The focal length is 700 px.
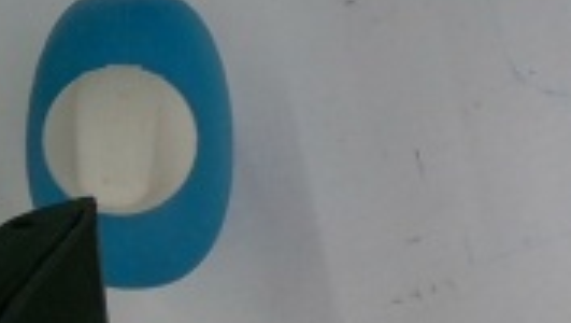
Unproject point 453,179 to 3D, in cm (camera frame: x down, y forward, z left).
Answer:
(0.9, 36.3, -8.8)

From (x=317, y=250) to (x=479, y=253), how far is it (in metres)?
0.09

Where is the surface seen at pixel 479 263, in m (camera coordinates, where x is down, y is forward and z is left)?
(0.053, 0.360, -0.102)

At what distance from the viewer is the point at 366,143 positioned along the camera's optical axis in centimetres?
35.9

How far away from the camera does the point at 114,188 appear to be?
0.479 feet

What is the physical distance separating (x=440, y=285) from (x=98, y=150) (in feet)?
0.82

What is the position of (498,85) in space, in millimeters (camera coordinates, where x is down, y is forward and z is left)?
(-40, 371, -114)

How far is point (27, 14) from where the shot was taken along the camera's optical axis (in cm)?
34.3

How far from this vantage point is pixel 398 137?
0.36 meters

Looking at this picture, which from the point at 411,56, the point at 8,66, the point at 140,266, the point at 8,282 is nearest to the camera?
the point at 8,282

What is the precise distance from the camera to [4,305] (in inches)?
2.92

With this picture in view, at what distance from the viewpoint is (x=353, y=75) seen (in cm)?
36.1

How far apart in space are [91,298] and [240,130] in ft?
0.85

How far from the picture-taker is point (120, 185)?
5.75 inches

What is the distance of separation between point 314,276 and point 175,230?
0.587 feet

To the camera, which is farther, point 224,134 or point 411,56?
point 411,56

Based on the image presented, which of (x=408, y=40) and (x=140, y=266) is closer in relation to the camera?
(x=140, y=266)

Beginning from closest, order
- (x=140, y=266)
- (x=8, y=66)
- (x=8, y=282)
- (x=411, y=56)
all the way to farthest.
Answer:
(x=8, y=282), (x=140, y=266), (x=8, y=66), (x=411, y=56)

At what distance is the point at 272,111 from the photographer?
354 millimetres

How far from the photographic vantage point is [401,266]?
0.35 metres

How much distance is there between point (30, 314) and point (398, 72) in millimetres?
307

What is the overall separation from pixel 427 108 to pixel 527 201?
7.4 centimetres

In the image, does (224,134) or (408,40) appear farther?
(408,40)
